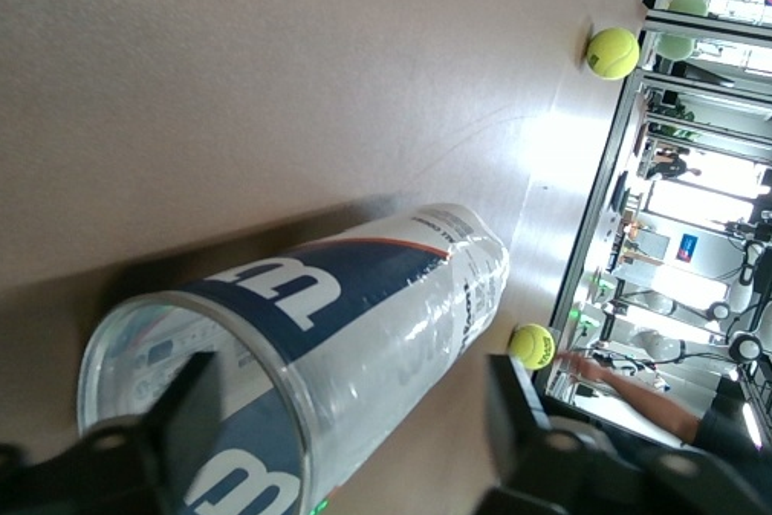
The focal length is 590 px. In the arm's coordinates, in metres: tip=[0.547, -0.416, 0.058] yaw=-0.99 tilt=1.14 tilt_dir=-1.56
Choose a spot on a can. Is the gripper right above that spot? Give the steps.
Can: at (353, 320)
Going straight down, the gripper lands at: (352, 398)
Gap right in the picture ≈ 0.018 m
Gap up in the picture ≈ 0.009 m
Picture right, in the arm's axes = (cos(yaw), sin(yaw)) = (cos(-0.99), sin(-0.99)) = (0.549, -0.836)
Picture up, in the arm's axes = (-sin(yaw), cos(yaw)) = (0.836, 0.549)
Move = gap right × picture right + gap up × picture up = 0.018 × (0.549, -0.836) + 0.009 × (0.836, 0.549) = (0.017, -0.010) m
New position = tip + move = (0.547, -0.416) + (0.017, -0.010) = (0.564, -0.426) m
Distance to move = √(0.017² + (-0.010)²) = 0.01972 m
Lined up (within 0.02 m)? 0.01972 < 0.02, so yes
